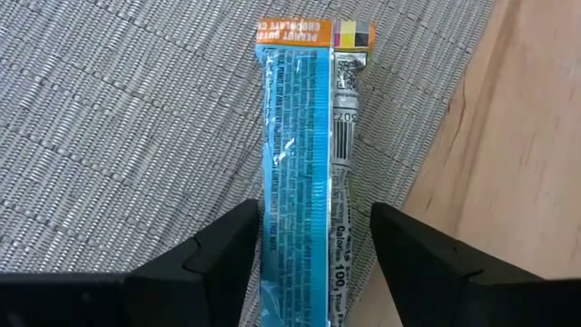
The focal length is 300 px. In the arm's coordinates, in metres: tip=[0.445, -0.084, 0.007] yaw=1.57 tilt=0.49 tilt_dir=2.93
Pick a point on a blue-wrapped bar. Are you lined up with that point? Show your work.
Blue-wrapped bar: at (295, 182)
Going straight down, the gripper lands at: (319, 217)
Gap right in the picture ≈ -0.011 m
Gap up in the picture ≈ 0.012 m
Picture right, in the arm's axes = (cos(yaw), sin(yaw)) = (cos(1.57), sin(1.57)) = (0.001, 1.000)
Picture up, in the arm's axes = (-sin(yaw), cos(yaw)) = (-1.000, 0.001)
Move = gap right × picture right + gap up × picture up = -0.011 × (0.001, 1.000) + 0.012 × (-1.000, 0.001) = (-0.012, -0.011) m
New position = tip + move = (0.445, -0.084) + (-0.012, -0.011) = (0.433, -0.095) m
Length of the move = √((-0.012)² + (-0.011)²) = 0.016 m
Lined up (within 0.02 m)? 0.016 < 0.02, so yes
